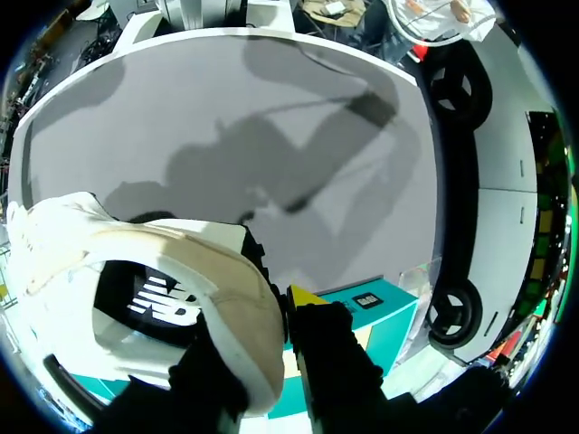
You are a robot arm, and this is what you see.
the surface at x=192, y=198 distance from lens (centimetres):
31
the surface at x=326, y=180 z distance from camera (centimetres):
38
camera-to-surface at x=403, y=122 distance (centimetres):
43
estimated 3D distance, the surface at x=194, y=147 to the surface at x=192, y=198 (centimetres):
9
the surface at x=407, y=267 camera range (centimetres):
48
